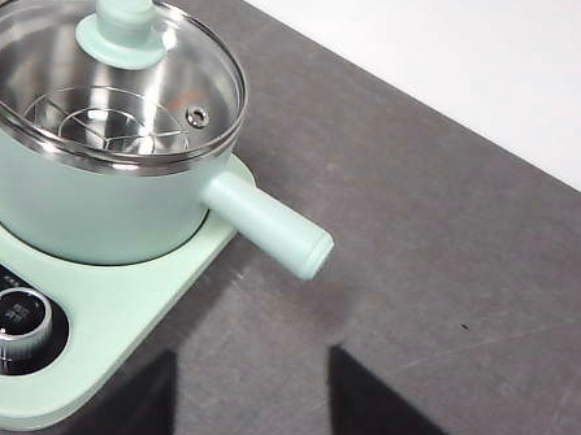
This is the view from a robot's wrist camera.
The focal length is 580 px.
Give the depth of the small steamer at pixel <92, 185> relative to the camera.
305 millimetres
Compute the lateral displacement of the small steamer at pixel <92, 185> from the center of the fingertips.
83 millimetres left
